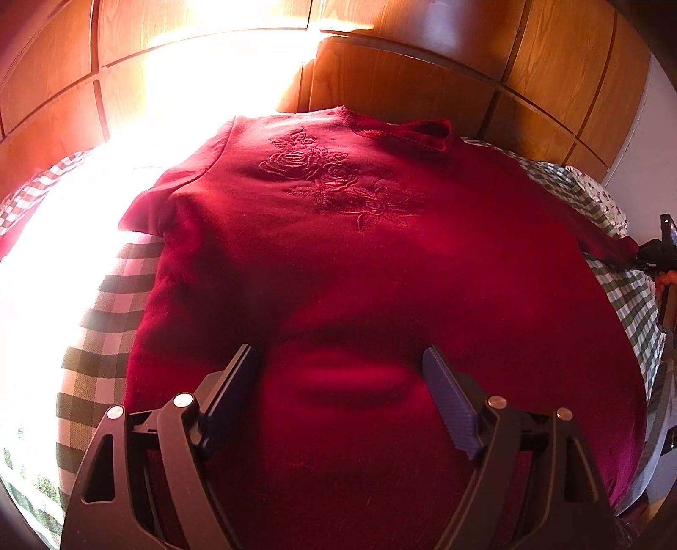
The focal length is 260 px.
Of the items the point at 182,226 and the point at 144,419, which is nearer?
the point at 144,419

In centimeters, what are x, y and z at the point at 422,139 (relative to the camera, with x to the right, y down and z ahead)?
(10.9, -18.0, 27.9)

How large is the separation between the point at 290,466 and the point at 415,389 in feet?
0.214

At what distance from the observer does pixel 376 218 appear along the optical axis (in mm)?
181

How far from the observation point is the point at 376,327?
0.421ft

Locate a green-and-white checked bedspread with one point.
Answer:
(106, 305)

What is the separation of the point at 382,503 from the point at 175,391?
0.103 m

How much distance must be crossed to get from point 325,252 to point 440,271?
0.074 m

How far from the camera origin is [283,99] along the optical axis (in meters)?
0.359

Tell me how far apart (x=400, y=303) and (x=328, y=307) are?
3.9 cm

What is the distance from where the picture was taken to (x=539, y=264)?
0.604 ft

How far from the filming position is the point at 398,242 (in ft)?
0.549

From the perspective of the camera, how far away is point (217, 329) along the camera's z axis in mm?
120

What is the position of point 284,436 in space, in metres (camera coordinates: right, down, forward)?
(-0.021, 0.063, 0.093)

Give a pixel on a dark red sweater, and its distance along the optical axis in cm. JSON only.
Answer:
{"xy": [360, 262], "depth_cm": 15.1}

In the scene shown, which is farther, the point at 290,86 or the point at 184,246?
the point at 290,86

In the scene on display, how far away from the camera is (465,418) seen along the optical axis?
71 mm

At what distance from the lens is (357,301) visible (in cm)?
13.4

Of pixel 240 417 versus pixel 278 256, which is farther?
pixel 278 256
